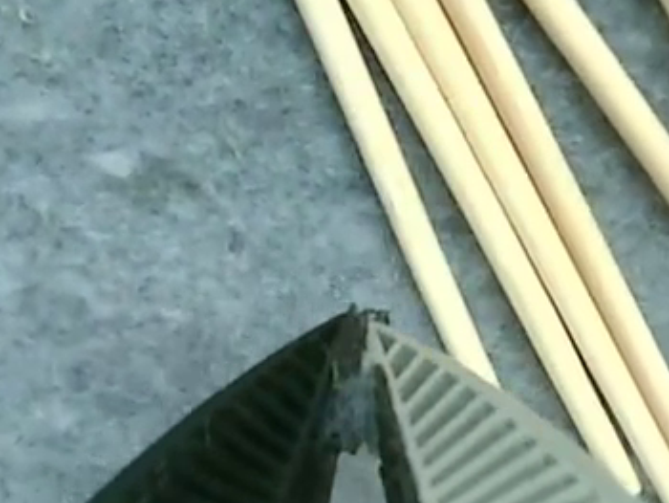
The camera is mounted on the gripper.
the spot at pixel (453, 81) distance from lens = 0.120 meters
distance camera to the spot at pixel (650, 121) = 0.119 meters
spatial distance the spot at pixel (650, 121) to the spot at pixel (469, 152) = 0.026 meters
